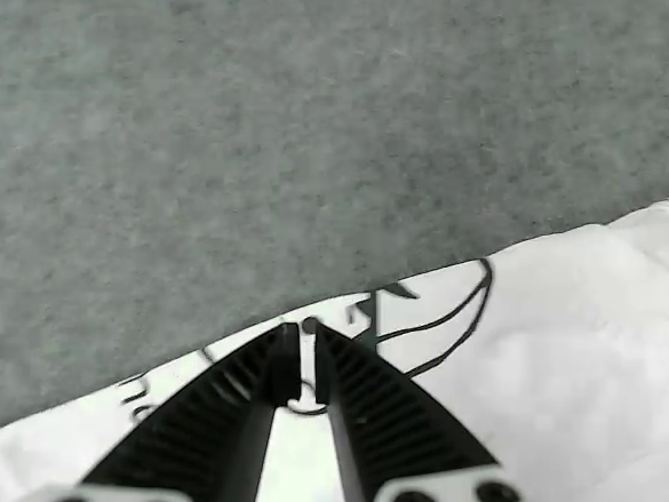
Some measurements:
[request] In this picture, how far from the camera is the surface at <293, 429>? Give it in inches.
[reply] Approximately 9.0 inches.
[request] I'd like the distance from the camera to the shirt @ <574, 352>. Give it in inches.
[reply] Approximately 9.1 inches.
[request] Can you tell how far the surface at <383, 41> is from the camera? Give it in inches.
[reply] Approximately 9.9 inches.
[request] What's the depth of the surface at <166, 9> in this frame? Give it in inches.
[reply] Approximately 9.5 inches.
